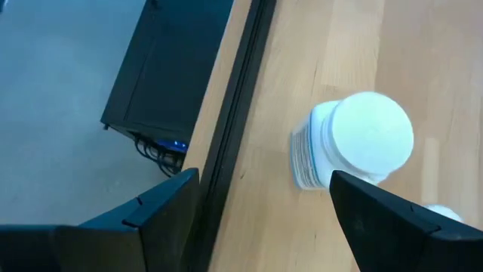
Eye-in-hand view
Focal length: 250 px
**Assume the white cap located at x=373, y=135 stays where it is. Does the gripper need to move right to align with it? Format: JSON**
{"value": true}

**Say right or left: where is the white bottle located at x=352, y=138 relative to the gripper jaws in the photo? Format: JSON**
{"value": "right"}

